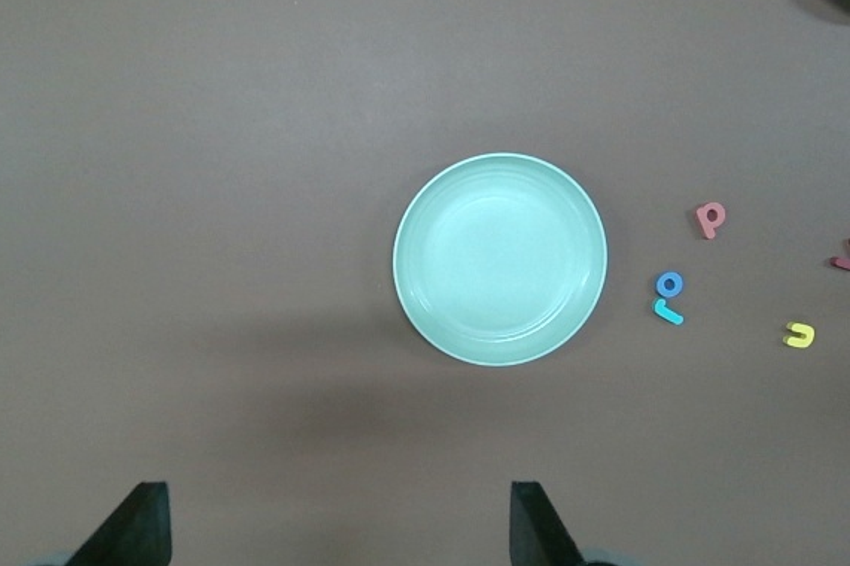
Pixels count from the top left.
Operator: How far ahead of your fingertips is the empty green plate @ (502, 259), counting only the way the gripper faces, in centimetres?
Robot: approx. 39.2 centimetres
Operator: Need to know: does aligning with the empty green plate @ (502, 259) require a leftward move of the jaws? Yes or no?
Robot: no
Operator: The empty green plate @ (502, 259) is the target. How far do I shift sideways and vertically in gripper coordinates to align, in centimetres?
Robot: right: 12.8 centimetres and up: 4.4 centimetres
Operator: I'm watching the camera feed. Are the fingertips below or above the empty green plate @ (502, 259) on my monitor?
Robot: below
